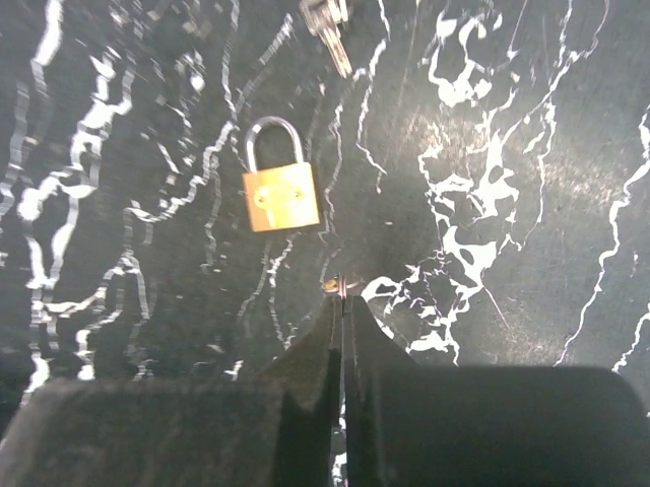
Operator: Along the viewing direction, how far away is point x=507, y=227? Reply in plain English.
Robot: In this image, the depth of point x=507, y=227 is roughly 21.4 cm.
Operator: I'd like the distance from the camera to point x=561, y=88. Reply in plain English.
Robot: The depth of point x=561, y=88 is 20.0 cm.
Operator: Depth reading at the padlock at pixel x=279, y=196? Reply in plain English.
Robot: The camera is separated from the padlock at pixel x=279, y=196 by 22.6 cm.
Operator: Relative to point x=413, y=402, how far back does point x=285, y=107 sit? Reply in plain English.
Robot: The distance from the camera to point x=285, y=107 exceeds that to point x=413, y=402 by 19.9 cm.
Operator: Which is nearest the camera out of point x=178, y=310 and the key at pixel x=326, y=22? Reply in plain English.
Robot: Comparing how far point x=178, y=310 and the key at pixel x=326, y=22 are from the camera, the nearer is the key at pixel x=326, y=22.
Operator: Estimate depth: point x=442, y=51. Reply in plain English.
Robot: From the lens, point x=442, y=51 is about 21.0 cm away.
